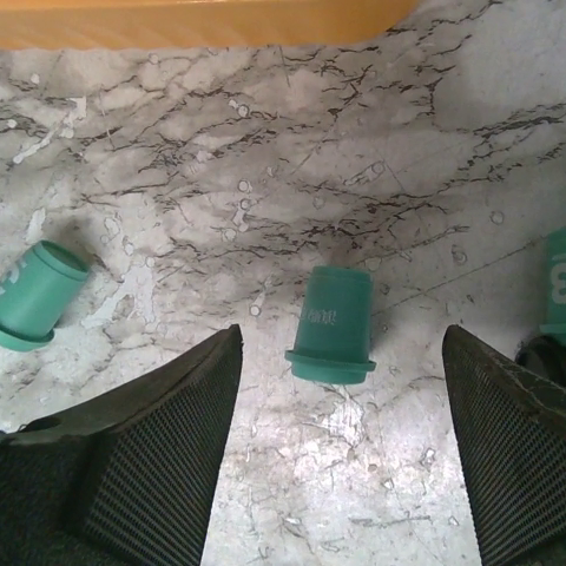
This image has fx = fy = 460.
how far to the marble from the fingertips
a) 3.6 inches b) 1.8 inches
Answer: a) 3.6 inches
